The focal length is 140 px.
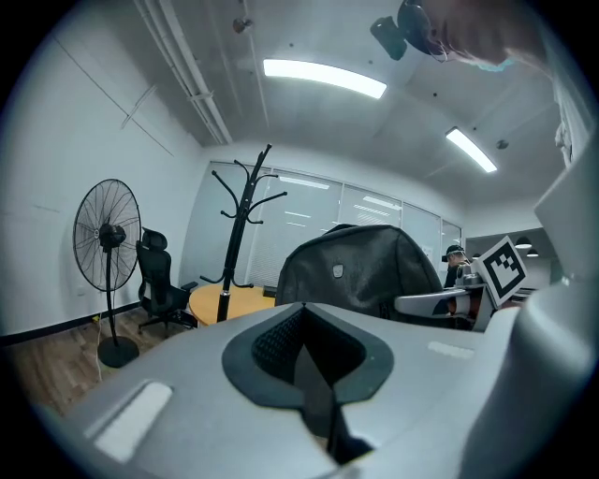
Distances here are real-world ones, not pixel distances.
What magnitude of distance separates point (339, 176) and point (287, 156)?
2.693 feet

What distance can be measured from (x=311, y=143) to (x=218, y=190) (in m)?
1.579

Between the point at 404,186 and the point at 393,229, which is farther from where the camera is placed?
the point at 404,186

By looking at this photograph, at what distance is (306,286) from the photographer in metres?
0.287

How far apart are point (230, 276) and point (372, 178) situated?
228.6 cm

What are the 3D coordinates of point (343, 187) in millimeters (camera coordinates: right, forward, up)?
(637, 1941, 751)

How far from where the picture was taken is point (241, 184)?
188.1 centimetres

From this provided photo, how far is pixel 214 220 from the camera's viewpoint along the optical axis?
1.800 m

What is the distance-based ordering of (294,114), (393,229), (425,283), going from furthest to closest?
(294,114) > (393,229) > (425,283)

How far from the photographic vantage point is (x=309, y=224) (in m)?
1.864

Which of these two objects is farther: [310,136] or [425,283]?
[310,136]

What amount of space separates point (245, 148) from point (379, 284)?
2474 millimetres

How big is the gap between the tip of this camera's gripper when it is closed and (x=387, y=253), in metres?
0.179

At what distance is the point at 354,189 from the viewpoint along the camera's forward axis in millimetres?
1947

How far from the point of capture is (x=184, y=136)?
1.413 meters

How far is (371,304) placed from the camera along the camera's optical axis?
0.203 meters

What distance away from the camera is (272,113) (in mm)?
1750

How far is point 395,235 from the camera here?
0.221 m

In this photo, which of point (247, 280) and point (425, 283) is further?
point (247, 280)

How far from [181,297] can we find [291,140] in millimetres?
2532

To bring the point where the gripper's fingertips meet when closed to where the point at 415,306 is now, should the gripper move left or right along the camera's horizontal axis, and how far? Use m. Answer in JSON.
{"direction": "right", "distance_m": 0.150}

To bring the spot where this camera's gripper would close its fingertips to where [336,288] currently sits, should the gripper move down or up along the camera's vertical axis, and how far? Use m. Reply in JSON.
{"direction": "down", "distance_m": 0.037}

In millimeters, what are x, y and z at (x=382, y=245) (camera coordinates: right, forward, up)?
(145, 228, -12)

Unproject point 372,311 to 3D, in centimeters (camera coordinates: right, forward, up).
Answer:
(11.6, 19.7, -11.6)

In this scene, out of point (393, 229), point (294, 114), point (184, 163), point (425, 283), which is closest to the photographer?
point (425, 283)

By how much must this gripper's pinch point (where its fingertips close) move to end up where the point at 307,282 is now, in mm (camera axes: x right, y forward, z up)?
(7, 179, -37)

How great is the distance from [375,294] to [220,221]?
2.047m
